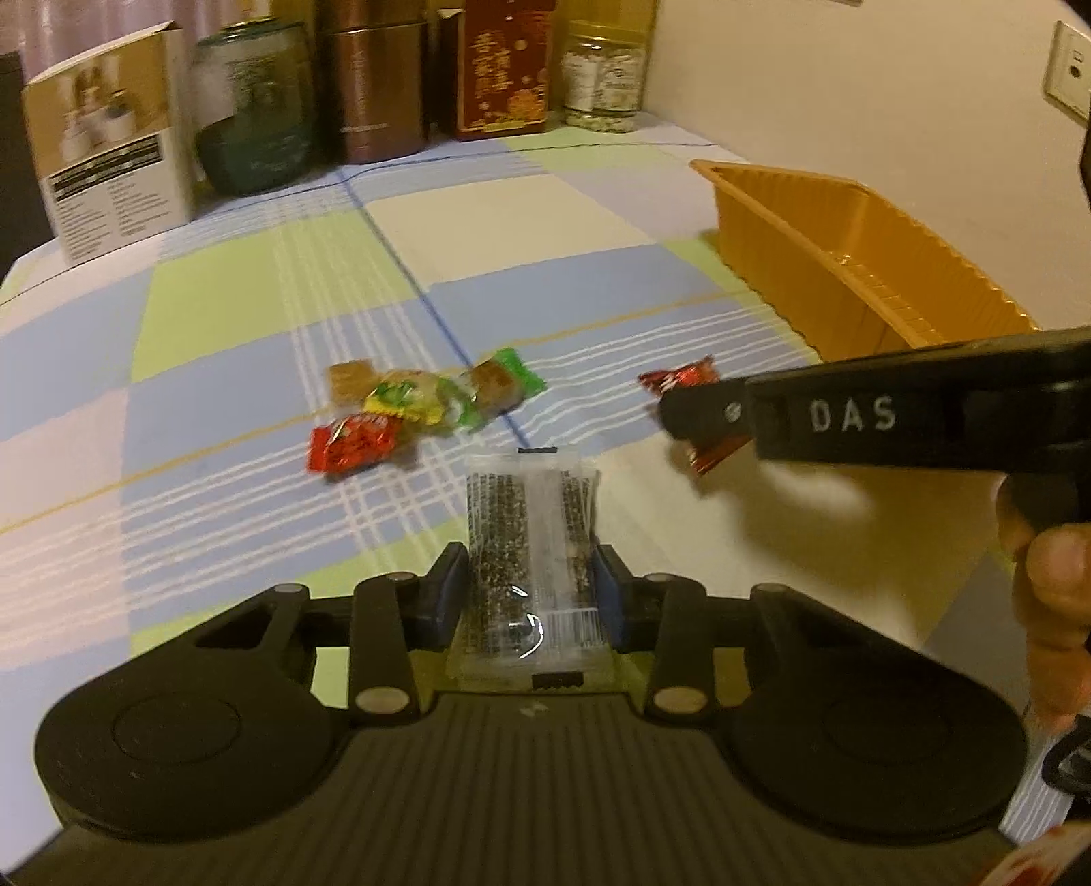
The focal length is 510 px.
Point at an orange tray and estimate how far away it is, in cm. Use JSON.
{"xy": [850, 300], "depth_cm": 21.2}
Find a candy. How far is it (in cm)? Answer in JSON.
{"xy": [365, 438], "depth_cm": 18.6}
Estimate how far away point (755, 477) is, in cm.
20.2
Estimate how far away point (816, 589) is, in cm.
16.6
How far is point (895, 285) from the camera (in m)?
0.331
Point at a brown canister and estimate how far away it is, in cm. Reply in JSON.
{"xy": [373, 47], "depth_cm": 34.3}
